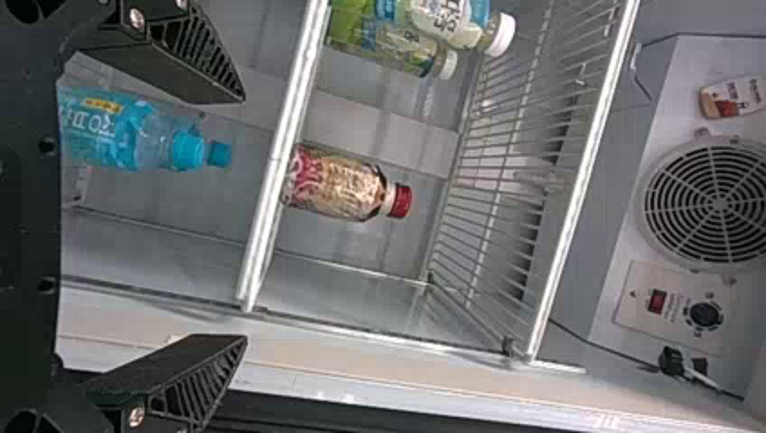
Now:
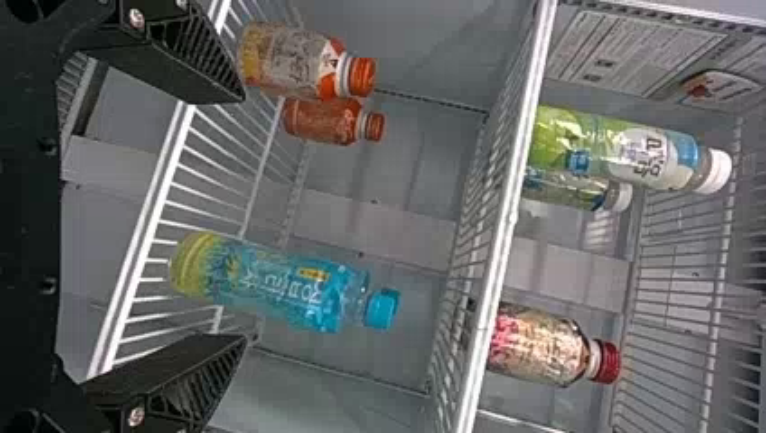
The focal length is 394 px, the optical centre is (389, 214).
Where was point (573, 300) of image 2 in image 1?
[409, 166]
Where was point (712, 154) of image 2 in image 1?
[502, 17]
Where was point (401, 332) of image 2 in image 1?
[247, 194]
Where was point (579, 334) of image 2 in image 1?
[378, 175]
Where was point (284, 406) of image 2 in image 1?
[102, 252]
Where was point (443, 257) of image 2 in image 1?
hidden
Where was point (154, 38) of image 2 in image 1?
on the gripper
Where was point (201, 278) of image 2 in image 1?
out of view
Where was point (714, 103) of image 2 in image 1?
out of view
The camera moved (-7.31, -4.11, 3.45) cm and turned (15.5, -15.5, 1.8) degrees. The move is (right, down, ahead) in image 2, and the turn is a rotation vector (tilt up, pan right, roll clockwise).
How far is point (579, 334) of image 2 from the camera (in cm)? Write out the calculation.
Same point in image 1: (378, 175)
Lens distortion: small
Without the rotation = (378, 175) rotated by (-15.5, 15.5, -1.8) degrees = (488, 282)
Disparity in x = 488 − 579 = -91 px
Pixels from centre = 488 − 389 = 99 px
Depth = (focal length × move right − pixels from centre × move ahead) ÷ disparity = (394 × (-7.31) − 99 × 3.45) ÷ (-91) = (-2880.14 − 341.55) ÷ (-91) = -3221.69 ÷ (-91) = 35.4 cm
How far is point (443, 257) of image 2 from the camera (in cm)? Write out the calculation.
Same point in image 1: hidden, so can't triangulate
Estimated depth ≈ 64.2 cm
